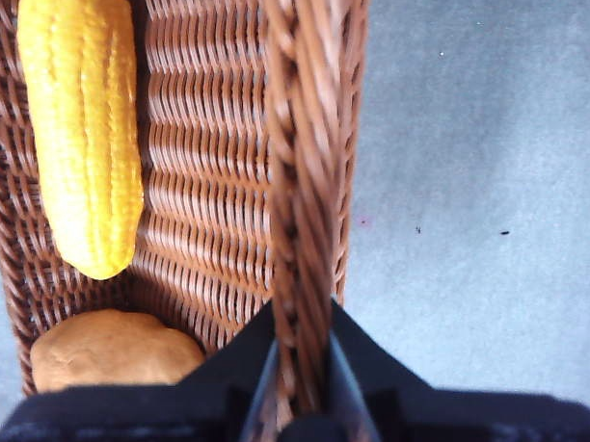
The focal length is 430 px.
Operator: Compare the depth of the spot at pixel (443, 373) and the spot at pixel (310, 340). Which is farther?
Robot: Of the pair the spot at pixel (443, 373) and the spot at pixel (310, 340), the one farther out is the spot at pixel (443, 373).
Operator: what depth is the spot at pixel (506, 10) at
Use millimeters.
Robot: The spot at pixel (506, 10) has a depth from the camera of 257 millimeters.
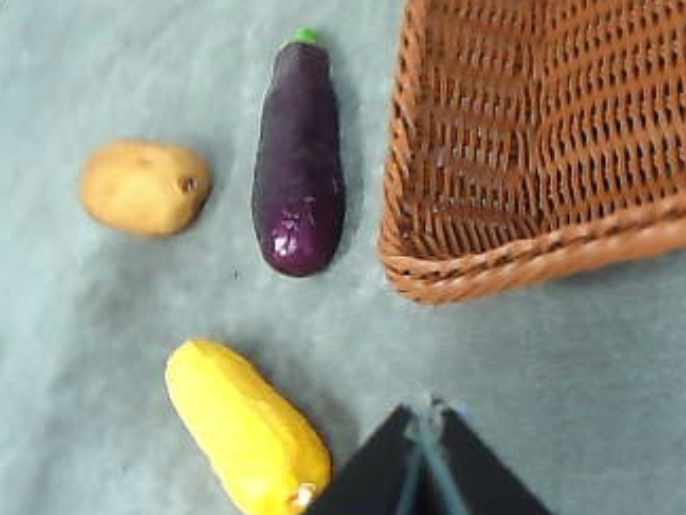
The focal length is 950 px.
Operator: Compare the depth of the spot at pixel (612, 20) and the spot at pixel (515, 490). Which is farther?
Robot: Of the pair the spot at pixel (612, 20) and the spot at pixel (515, 490), the one farther out is the spot at pixel (612, 20).
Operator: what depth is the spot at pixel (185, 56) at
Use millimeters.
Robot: The spot at pixel (185, 56) has a depth from the camera of 659 millimeters.
